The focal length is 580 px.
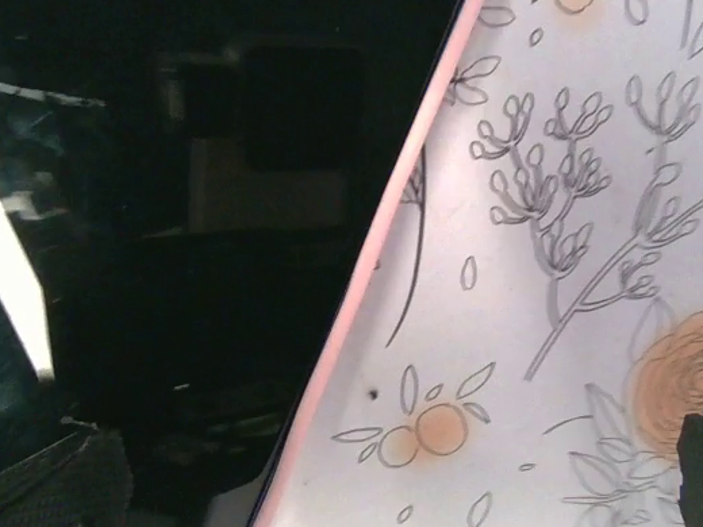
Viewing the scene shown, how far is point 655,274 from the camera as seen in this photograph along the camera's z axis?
124 millimetres

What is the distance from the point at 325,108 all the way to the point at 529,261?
0.171 ft

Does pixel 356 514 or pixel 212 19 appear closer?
pixel 212 19

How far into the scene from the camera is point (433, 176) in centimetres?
11.1

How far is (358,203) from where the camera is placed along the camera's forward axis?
0.11 meters

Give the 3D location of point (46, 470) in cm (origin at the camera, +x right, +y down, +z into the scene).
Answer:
(-4.0, 2.7, 8.1)

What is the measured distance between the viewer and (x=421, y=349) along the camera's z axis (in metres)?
0.12

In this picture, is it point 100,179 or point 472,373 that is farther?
point 472,373

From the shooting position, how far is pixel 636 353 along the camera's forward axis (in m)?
0.13

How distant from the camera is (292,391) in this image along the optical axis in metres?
0.12

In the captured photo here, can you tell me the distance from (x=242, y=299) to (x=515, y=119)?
0.06 meters

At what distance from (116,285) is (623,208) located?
3.98 inches

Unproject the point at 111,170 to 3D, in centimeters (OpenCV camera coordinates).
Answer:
(-4.1, -1.6, 10.2)

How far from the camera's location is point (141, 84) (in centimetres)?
9.9

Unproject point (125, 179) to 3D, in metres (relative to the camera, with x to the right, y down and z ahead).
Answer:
(-0.039, -0.015, 0.102)

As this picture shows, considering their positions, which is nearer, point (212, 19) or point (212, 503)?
point (212, 19)

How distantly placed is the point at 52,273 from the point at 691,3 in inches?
5.17

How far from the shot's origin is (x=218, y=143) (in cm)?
10.3

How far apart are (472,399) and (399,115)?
62mm

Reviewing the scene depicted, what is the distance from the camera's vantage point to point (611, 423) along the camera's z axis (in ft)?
0.43

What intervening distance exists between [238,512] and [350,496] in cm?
2.4
